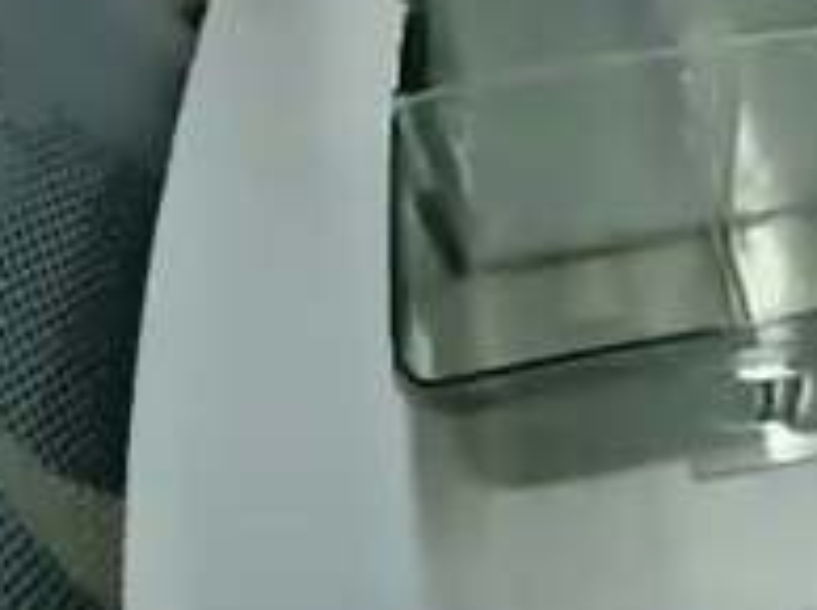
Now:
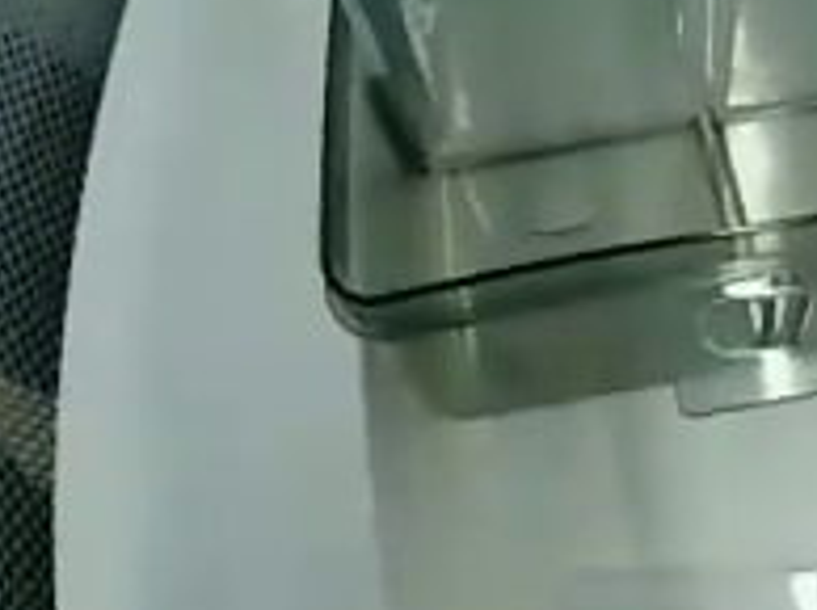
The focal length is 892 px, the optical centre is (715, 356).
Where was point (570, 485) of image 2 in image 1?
[599, 547]
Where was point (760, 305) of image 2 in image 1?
[762, 386]
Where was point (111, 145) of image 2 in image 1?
[172, 239]
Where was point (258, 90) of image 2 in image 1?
[311, 194]
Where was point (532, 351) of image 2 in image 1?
[568, 428]
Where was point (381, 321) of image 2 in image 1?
[437, 398]
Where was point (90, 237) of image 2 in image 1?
[155, 322]
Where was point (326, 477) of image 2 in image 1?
[381, 540]
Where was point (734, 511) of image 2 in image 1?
[744, 567]
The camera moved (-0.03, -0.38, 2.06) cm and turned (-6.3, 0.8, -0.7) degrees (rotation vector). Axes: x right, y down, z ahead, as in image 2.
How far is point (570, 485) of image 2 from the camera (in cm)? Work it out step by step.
In image 1: (599, 547)
Lens distortion: small
With the camera's turn undone = (599, 547) rotated by (6.3, -0.8, 0.7) degrees = (587, 445)
Shift in y = 445 − 485 = -40 px
Pixels from centre = 445 − 356 = 89 px
Depth = (focal length × move down − pixels from centre × move ahead) / shift = (892 × (-0.38) − 89 × 2.06) / (-40) = (-338.96 − 183.34) / (-40) = -522.3 / (-40) = 13.1 cm
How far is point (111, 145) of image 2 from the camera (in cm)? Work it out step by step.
In image 1: (172, 239)
Lens distortion: too large to triangulate
Depth ≈ 16.2 cm
